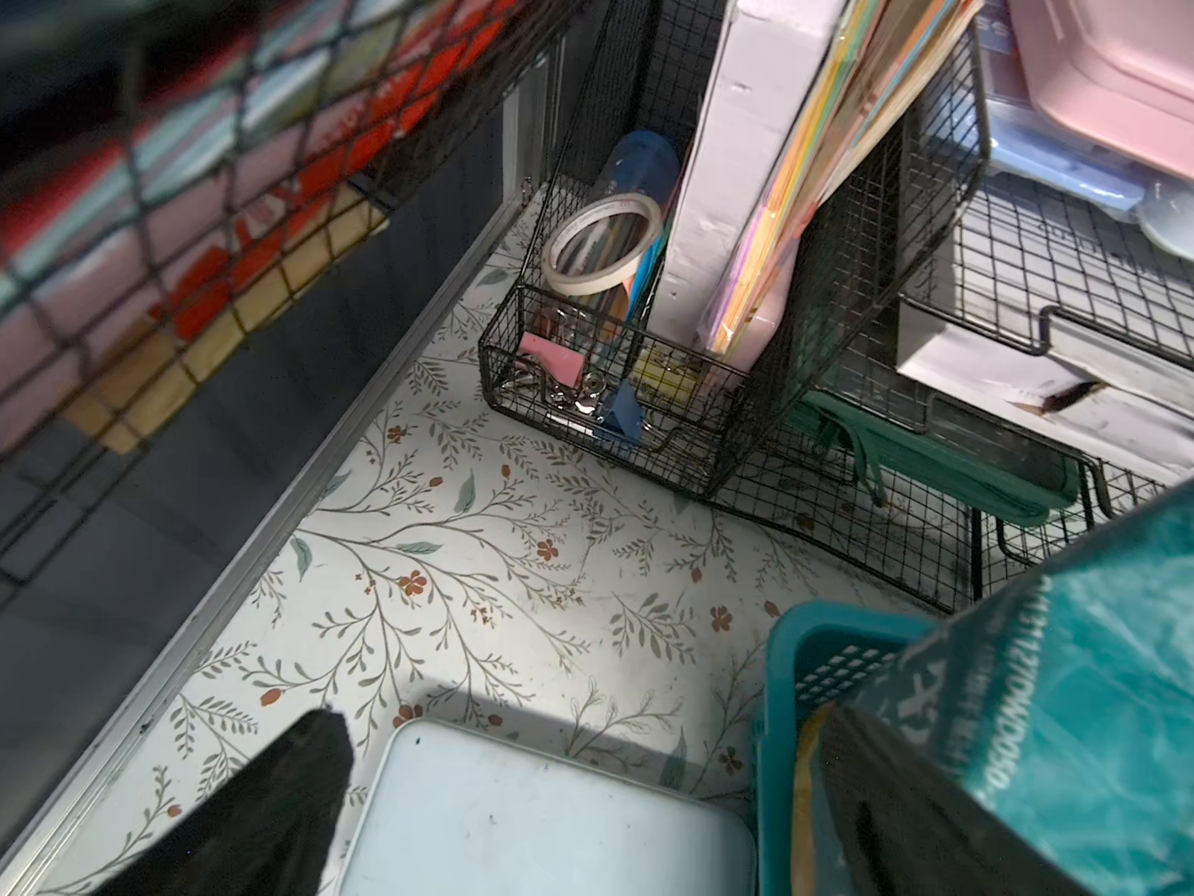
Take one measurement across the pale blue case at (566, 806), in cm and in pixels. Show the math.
True size ≈ 19.3 cm
Edge pixels: (362, 806), (719, 806)
Apparent size = 719 - 362 = 357 px
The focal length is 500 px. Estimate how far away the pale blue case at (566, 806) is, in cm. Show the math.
Depth = focal length · true size / apparent size = 500 · 19.3 / 357 = 27.0 cm
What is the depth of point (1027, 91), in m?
0.238
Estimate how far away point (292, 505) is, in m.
0.369
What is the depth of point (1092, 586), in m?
0.111
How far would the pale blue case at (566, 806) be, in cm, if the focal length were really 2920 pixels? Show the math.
Depth = focal length · true size / apparent size = 2920 · 19.3 / 357 = 157.9 cm
